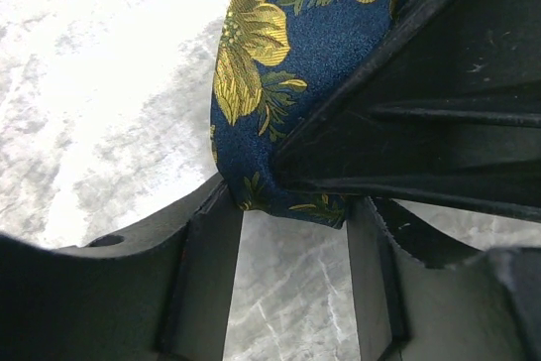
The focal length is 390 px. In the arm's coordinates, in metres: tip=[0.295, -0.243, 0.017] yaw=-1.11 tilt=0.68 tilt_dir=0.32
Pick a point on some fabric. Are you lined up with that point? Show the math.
Fabric: pixel (309, 16)
Where the gripper would land if it went straight down: (296, 171)
Gap right in the image ≈ 0.001 m
Gap up in the image ≈ 0.056 m
Image right, in the arm's axes = (cos(yaw), sin(yaw)) = (cos(-1.11), sin(-1.11)) = (0.445, -0.896)
Image up, in the arm's axes = (-sin(yaw), cos(yaw)) = (0.896, 0.445)
Move = gap right * image right + gap up * image up = 0.001 * (0.445, -0.896) + 0.056 * (0.896, 0.445) = (0.051, 0.024) m
Target = tip + move = (0.295, -0.243) + (0.051, 0.024) = (0.346, -0.219) m
Length of the move = sqrt(0.051^2 + 0.024^2) = 0.056 m
Lined up (within 0.02 m)? 0.056 >= 0.02, so no
